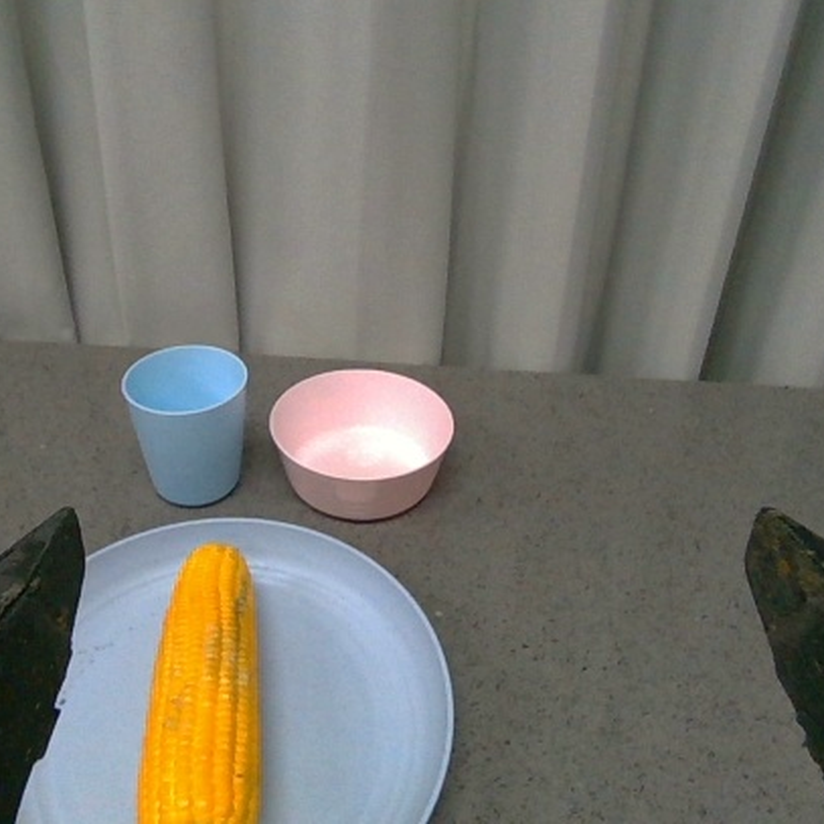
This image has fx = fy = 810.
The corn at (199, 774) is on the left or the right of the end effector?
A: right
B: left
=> B
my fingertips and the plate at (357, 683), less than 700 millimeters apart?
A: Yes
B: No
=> A
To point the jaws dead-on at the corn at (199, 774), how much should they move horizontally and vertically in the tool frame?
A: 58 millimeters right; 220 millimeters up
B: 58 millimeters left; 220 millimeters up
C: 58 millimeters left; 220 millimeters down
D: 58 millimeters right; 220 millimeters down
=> C
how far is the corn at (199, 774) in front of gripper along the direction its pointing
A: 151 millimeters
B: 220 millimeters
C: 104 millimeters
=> C
